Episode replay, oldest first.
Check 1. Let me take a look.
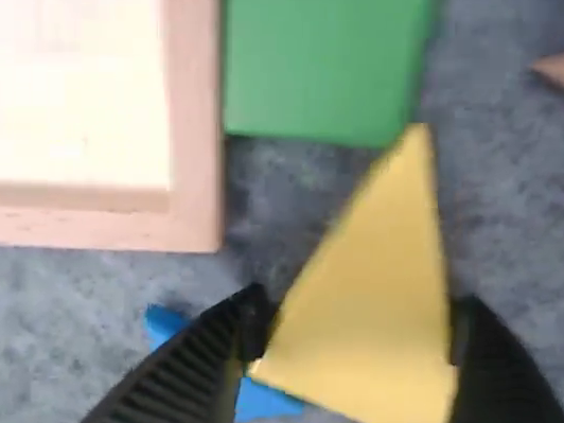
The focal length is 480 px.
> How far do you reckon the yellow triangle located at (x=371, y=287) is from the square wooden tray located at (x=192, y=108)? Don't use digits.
Two inches
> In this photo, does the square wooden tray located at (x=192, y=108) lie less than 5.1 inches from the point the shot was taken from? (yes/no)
Yes
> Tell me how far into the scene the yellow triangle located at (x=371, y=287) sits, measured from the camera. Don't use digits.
Four inches
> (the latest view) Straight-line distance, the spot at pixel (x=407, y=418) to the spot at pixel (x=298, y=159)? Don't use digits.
Three inches
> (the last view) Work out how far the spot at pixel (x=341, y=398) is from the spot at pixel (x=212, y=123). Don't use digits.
Three inches
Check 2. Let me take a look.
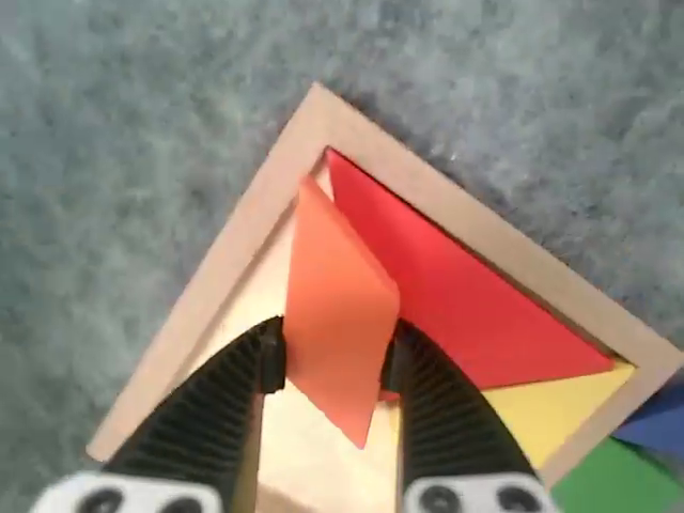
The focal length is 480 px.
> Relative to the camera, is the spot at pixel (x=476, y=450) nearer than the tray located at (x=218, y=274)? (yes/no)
Yes
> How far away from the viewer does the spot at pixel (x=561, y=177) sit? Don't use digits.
Five inches
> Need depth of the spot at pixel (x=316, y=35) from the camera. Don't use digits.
Four inches
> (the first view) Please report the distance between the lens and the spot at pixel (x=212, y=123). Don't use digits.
Four inches
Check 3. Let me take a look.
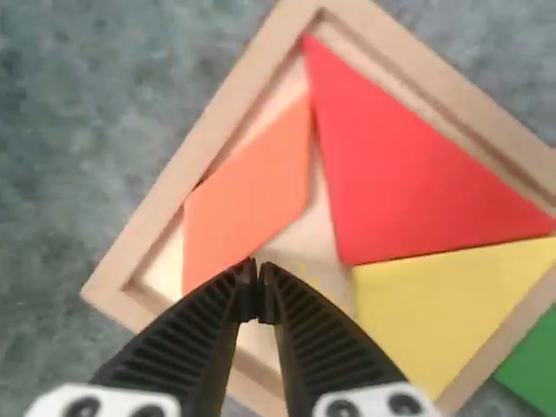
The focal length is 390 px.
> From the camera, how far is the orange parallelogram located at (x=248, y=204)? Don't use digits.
Five inches
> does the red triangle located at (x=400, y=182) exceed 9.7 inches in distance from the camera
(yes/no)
No
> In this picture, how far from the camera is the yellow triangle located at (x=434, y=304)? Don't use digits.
Five inches
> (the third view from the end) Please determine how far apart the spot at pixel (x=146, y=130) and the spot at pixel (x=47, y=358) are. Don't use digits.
Three inches
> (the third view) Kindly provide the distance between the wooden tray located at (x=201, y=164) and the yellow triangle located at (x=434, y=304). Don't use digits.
Three inches
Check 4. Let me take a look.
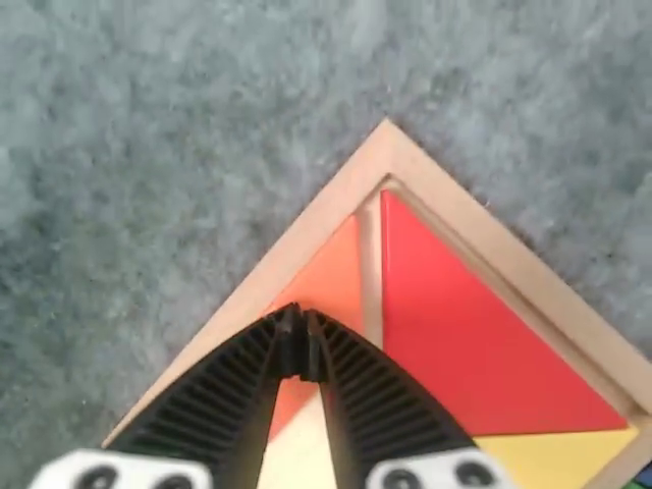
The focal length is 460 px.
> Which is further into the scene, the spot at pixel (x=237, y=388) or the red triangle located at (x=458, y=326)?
The red triangle located at (x=458, y=326)
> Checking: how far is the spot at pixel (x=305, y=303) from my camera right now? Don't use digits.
Five inches
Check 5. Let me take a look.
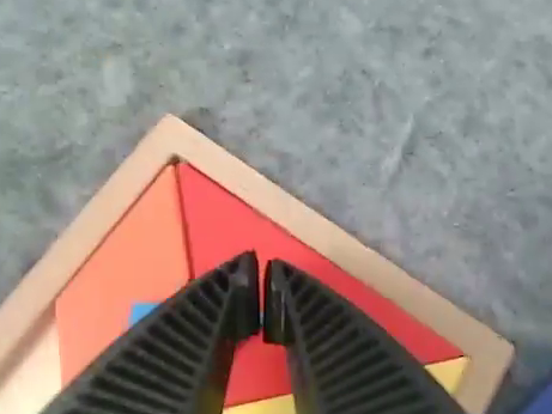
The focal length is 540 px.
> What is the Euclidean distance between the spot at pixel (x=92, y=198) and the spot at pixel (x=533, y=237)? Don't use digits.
Five inches
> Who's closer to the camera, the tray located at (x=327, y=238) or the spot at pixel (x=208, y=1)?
The tray located at (x=327, y=238)
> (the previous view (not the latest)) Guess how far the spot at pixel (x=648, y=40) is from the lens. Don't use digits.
Five inches
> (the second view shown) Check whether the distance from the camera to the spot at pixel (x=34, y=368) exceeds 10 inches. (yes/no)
No
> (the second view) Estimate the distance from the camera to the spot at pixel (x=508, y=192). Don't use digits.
Five inches
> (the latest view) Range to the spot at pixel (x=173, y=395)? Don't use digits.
Three inches
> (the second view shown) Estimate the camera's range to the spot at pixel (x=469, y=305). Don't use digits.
Five inches
